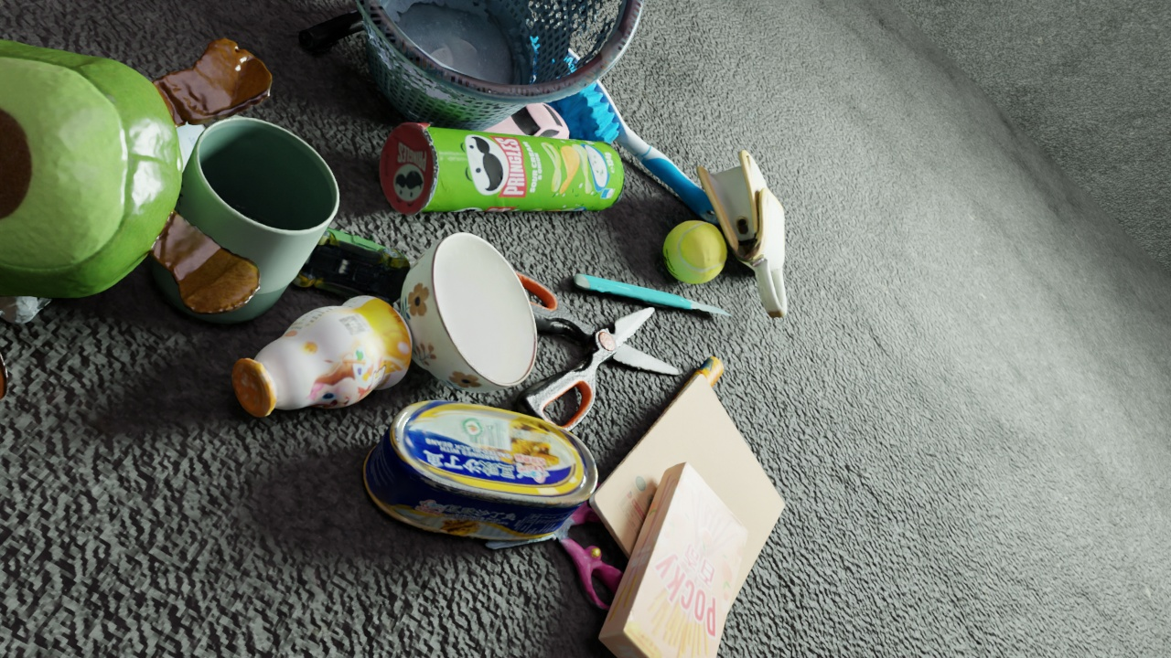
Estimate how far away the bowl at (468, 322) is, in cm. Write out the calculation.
Endpoints: (468, 232), (468, 389)
True size ≈ 11.1 cm
Apparent size = 389 - 232 = 157 px
Focal length ≈ 840 px
Distance = focal length * true size / apparent size = 840 * 11.1 / 157 = 59.4 cm
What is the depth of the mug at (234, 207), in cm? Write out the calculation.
Endpoints: (288, 131), (194, 316)
True size ≈ 12.6 cm
Apparent size = sqrt((288 - 194)^2 + (316 - 131)^2) = 208 px
Distance = focal length * true size / apparent size = 840 * 12.6 / 208 = 50.9 cm
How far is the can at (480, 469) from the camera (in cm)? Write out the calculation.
Endpoints: (366, 457), (594, 490)
True size ≈ 15.0 cm
Apparent size = sqrt((594 - 366)^2 + (490 - 457)^2) = 230 px
Distance = focal length * true size / apparent size = 840 * 15.0 / 230 = 54.8 cm
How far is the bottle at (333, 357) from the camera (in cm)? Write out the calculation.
Endpoints: (233, 390), (409, 331)
True size ≈ 11.4 cm
Apparent size = sqrt((409 - 233)^2 + (390 - 331)^2) = 186 px
Distance = focal length * true size / apparent size = 840 * 11.4 / 186 = 51.5 cm
